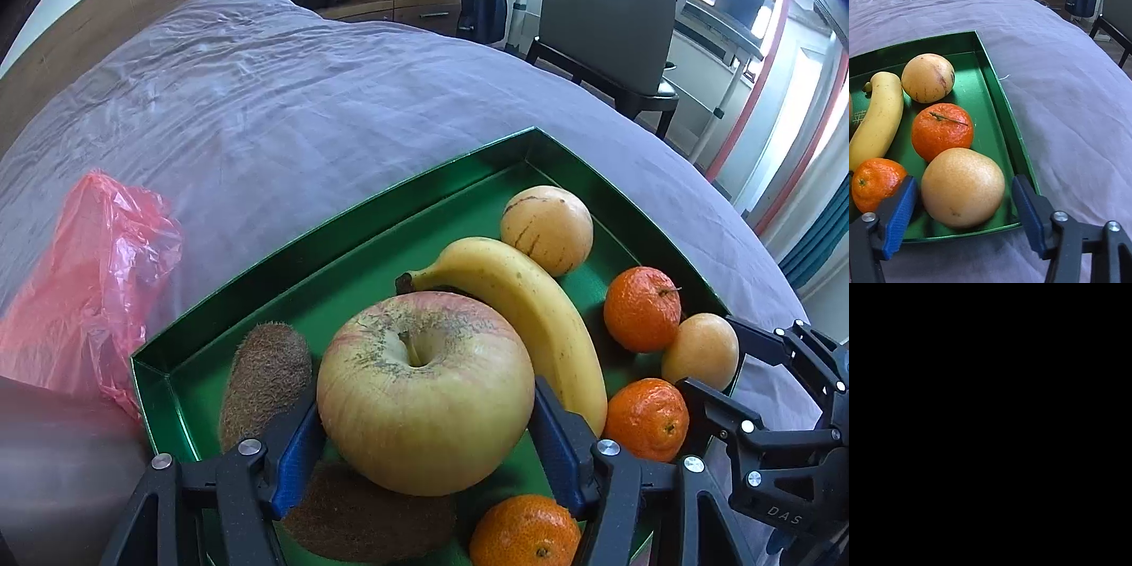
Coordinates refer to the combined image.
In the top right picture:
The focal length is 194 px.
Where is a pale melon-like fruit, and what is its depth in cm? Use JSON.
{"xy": [928, 77], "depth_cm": 16.7}
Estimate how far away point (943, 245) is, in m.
0.108
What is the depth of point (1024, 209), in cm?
8.9
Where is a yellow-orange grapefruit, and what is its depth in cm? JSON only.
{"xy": [963, 187], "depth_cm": 9.9}
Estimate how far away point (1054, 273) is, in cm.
4.4
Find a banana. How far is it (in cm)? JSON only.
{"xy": [879, 119], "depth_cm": 15.1}
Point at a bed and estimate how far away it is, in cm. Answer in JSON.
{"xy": [1080, 113], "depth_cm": 16.0}
